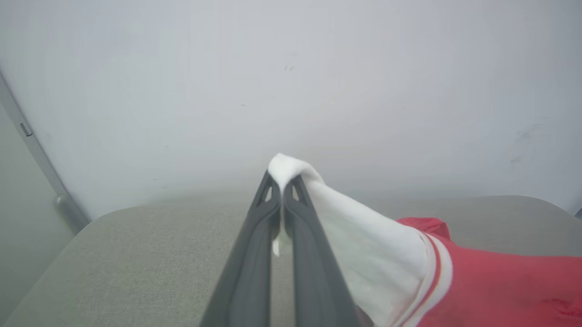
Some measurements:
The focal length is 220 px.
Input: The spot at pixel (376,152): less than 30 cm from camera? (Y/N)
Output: N
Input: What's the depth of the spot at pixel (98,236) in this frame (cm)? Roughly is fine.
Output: 39 cm
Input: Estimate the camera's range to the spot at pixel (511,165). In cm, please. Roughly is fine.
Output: 67 cm
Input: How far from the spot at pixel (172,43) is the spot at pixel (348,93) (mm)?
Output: 404 mm
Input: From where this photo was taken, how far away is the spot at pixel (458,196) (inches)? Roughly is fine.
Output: 29 in
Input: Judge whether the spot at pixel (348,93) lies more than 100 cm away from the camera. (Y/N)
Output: N
